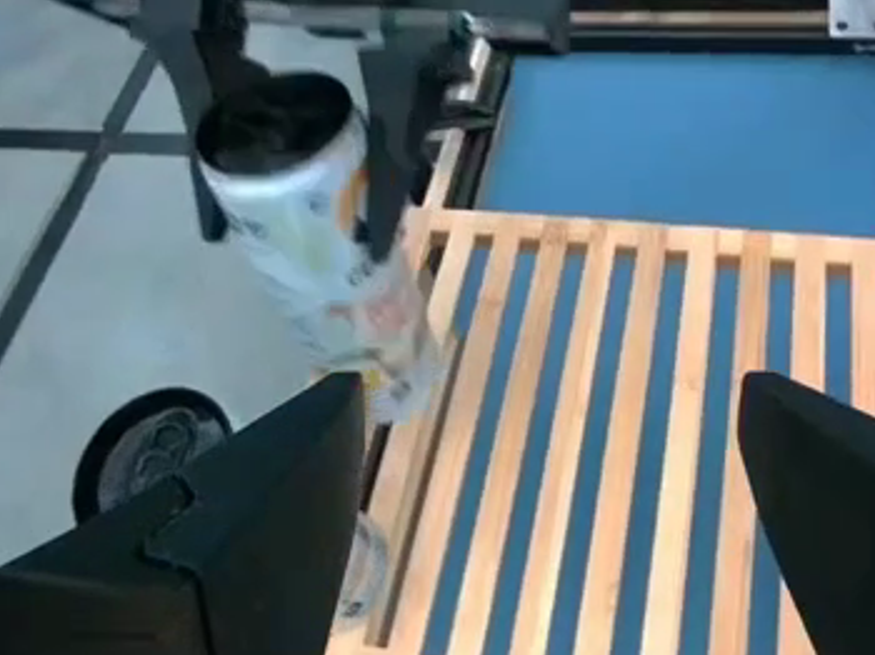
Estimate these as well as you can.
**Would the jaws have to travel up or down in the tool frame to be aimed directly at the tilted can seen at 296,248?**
down

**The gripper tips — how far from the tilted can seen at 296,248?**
183 mm

